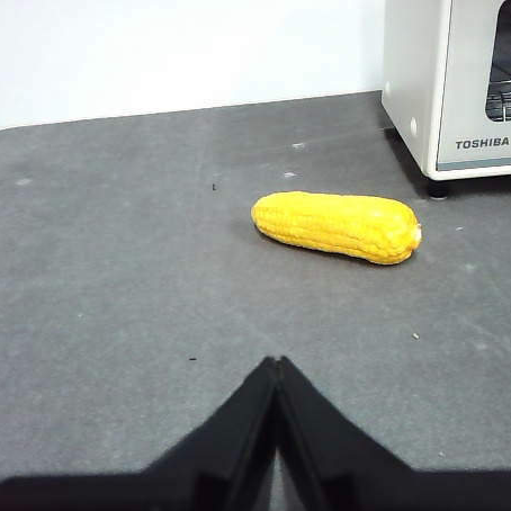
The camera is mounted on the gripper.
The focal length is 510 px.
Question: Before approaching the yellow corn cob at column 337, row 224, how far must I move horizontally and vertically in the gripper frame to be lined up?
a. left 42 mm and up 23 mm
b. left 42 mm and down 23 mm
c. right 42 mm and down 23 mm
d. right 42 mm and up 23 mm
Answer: c

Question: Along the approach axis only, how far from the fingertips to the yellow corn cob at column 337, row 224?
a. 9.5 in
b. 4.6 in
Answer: a

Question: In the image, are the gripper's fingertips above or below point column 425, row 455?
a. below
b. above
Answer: b

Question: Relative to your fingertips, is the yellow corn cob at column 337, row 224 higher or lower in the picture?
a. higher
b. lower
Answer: a

